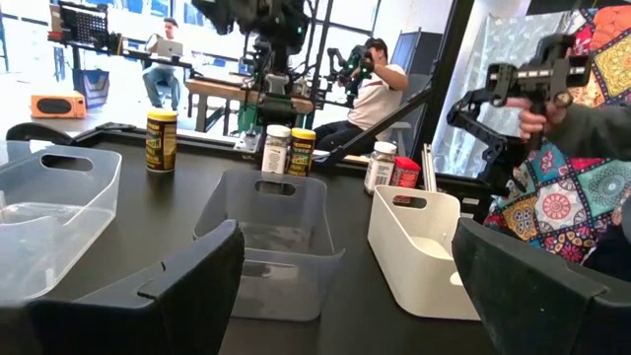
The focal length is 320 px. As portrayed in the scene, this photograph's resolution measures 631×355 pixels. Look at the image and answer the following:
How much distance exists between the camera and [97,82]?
3066 mm

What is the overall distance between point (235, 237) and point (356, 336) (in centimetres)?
29.2

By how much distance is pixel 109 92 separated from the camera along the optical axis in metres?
3.22

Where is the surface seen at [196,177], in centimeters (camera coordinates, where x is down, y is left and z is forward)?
(-0.6, 23.2, 60.8)

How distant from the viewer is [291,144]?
0.64 meters

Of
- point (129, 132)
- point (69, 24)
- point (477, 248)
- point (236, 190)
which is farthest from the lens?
point (69, 24)

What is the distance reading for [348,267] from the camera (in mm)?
445

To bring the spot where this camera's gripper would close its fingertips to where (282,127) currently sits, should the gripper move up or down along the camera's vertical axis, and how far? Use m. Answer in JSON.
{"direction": "up", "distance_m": 0.123}

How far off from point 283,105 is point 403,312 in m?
0.44

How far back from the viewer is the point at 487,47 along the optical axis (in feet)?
8.87

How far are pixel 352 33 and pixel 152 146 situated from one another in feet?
9.70

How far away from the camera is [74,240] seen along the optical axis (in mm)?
322

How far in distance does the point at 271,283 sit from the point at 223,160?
1.529 feet

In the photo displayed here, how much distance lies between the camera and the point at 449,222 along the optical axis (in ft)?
1.76

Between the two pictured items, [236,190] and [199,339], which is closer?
[199,339]

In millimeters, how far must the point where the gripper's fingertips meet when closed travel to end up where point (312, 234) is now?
392

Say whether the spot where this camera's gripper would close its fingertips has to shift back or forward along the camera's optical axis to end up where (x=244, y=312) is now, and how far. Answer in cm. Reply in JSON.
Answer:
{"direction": "forward", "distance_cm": 21.6}

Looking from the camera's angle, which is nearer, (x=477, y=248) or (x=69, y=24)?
(x=477, y=248)

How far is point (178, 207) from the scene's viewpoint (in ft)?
1.65

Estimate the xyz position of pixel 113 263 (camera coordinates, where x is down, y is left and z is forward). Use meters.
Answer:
(0.094, 0.233, 0.360)

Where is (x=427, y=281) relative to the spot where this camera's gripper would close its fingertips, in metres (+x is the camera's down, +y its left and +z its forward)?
(0.089, -0.107, 0.234)

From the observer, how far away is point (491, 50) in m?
2.64

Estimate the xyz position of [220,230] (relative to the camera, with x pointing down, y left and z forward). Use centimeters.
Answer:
(1.4, 2.9, 9.5)

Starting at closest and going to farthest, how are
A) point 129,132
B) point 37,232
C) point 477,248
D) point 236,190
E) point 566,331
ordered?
point 566,331 < point 477,248 < point 37,232 < point 236,190 < point 129,132

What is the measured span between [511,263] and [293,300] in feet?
0.92

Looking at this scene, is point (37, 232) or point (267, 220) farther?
point (267, 220)

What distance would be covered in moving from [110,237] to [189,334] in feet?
1.35
